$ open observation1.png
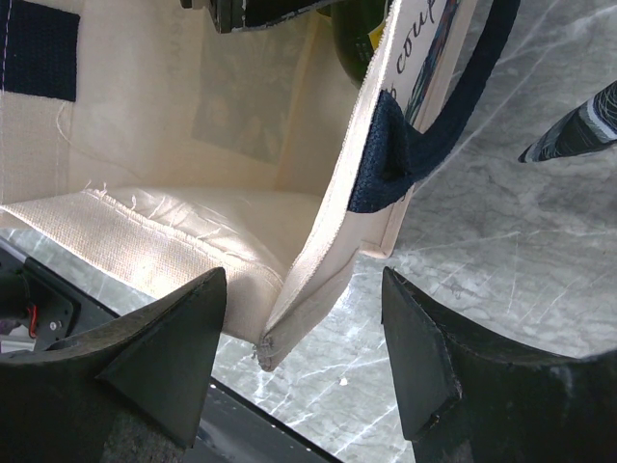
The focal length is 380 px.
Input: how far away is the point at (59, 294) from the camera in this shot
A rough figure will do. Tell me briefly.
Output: The point at (59, 294) sits about 48 centimeters away.
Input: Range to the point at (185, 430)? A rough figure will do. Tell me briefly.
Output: It's roughly 10 centimeters from the lens.
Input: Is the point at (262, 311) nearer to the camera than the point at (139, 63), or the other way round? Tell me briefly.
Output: That's the point at (262, 311).
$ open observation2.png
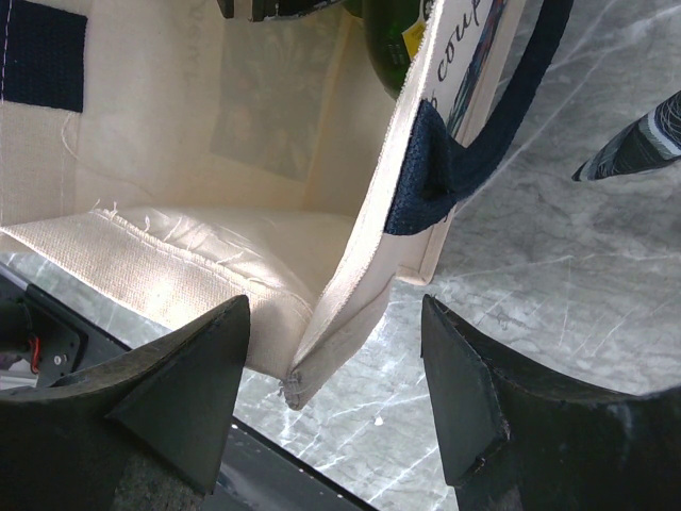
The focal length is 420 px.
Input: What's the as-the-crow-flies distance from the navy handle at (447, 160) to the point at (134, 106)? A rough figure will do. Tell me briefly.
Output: Roughly 15 centimeters.
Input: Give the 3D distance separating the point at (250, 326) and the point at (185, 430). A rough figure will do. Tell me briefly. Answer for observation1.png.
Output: About 4 centimeters apart.
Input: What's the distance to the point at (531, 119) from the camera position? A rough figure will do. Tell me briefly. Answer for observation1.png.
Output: Its depth is about 31 centimeters.
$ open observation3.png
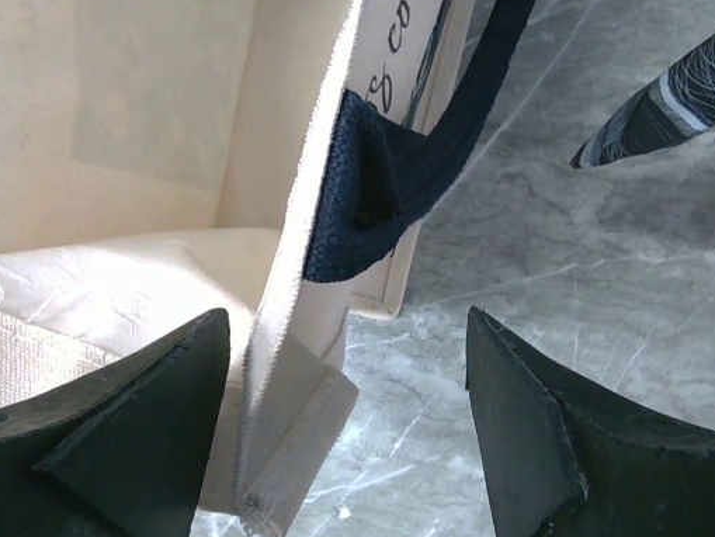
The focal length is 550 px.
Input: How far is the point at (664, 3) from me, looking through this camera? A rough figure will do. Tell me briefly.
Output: 30 centimeters, roughly.
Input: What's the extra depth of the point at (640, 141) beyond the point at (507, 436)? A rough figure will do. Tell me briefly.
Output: That's about 9 centimeters.
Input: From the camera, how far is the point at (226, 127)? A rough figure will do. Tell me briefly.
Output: That's 35 centimeters.
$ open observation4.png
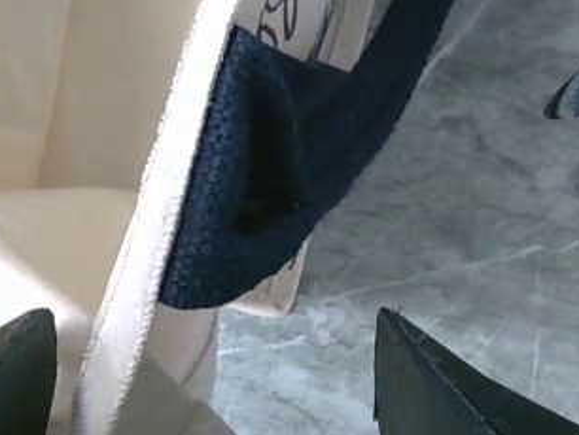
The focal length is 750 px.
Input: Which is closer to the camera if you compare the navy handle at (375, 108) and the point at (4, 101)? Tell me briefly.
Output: The navy handle at (375, 108), I think.
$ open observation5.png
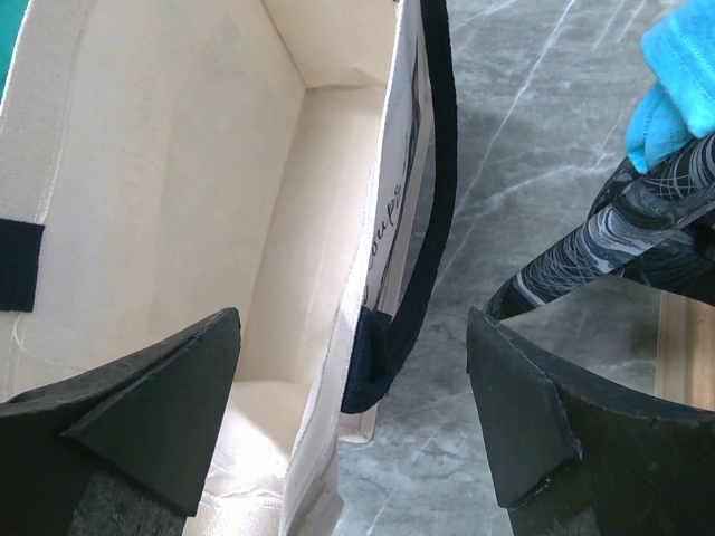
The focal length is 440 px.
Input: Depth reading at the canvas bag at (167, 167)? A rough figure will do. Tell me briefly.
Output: 28 centimeters.
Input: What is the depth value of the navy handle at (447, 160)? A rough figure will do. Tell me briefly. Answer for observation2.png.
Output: Around 12 centimeters.
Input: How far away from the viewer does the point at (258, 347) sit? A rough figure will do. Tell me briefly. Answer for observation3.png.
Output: About 12 centimeters from the camera.
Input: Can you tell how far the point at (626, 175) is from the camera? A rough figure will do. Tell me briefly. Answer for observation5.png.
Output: 32 centimeters or so.
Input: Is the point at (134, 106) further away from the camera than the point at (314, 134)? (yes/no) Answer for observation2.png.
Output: no
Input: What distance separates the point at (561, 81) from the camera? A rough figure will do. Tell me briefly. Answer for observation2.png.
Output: The camera is 31 centimeters from the point at (561, 81).
